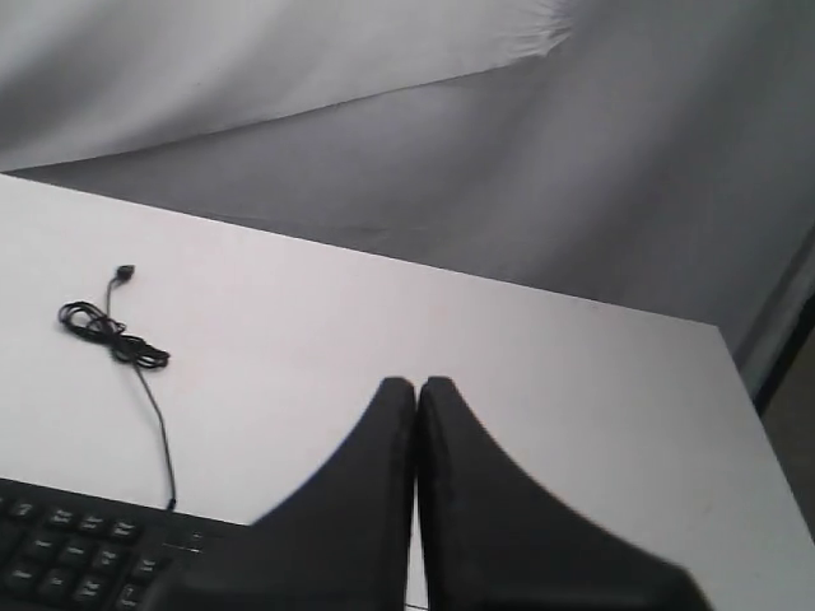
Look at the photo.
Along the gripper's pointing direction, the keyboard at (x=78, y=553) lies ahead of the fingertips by one hundred eighty-eight millimetres.
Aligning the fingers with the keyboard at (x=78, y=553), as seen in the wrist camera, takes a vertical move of two hundred two millimetres down.
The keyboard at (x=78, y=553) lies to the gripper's left.
